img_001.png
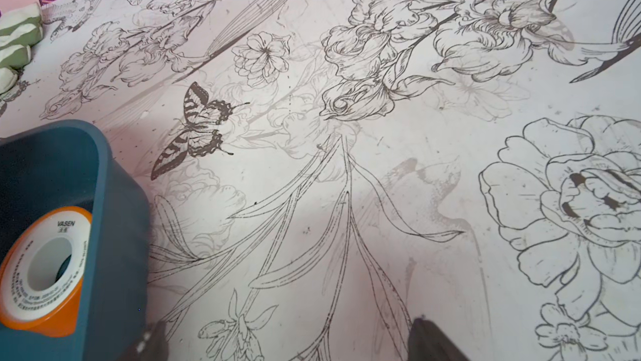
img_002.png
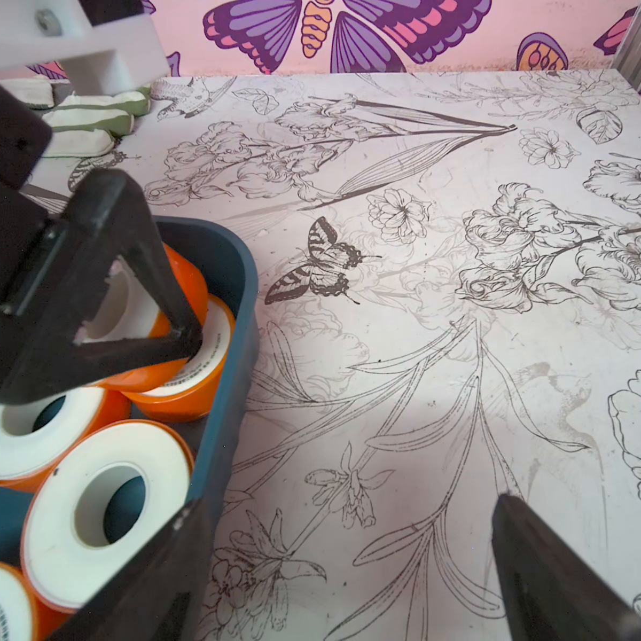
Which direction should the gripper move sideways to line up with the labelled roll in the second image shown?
left
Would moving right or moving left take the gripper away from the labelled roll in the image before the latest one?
right
